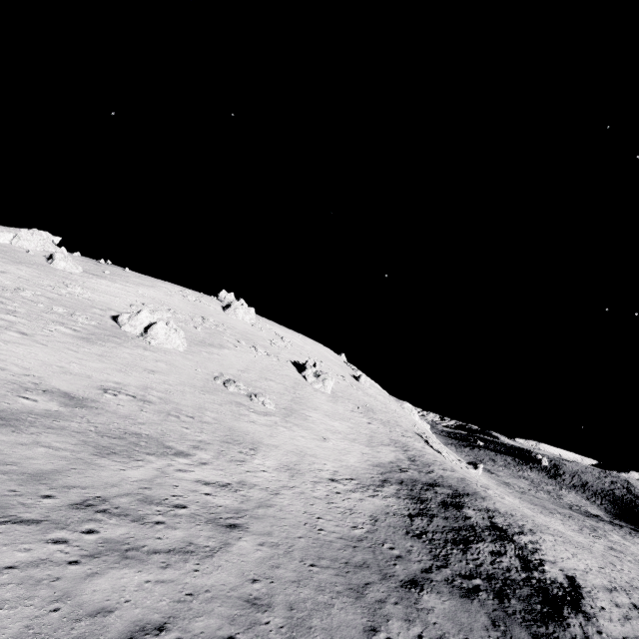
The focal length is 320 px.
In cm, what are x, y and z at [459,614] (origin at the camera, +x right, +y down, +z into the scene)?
(551, 1158, 1254)

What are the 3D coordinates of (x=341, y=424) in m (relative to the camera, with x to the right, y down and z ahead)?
(2.70, 12.68, 38.47)

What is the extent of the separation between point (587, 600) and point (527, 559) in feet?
9.99

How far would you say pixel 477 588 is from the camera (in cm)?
1476

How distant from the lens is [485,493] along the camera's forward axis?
31297mm

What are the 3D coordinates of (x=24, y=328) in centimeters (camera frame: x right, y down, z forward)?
(-2187, 70, 2369)

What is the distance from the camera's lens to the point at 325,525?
1647 cm

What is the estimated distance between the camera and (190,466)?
1697 centimetres

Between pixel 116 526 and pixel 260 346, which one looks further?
pixel 260 346

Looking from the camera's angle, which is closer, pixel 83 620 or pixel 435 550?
pixel 83 620

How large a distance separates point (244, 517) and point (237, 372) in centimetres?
2374

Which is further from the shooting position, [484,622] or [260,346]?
[260,346]

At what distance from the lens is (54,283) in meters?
36.4

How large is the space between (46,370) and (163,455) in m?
9.85

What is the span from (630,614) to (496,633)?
9.65 meters

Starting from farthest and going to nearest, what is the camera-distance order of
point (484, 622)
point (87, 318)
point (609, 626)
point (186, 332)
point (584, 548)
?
point (186, 332), point (87, 318), point (584, 548), point (609, 626), point (484, 622)

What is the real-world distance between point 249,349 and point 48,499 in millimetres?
37260

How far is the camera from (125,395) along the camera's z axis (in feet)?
69.2

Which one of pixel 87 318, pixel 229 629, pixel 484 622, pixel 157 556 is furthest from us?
pixel 87 318

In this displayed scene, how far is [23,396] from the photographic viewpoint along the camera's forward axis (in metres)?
16.2

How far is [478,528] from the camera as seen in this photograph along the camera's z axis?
21688mm

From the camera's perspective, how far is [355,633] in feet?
32.6

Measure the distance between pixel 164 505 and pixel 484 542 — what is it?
61.9 ft
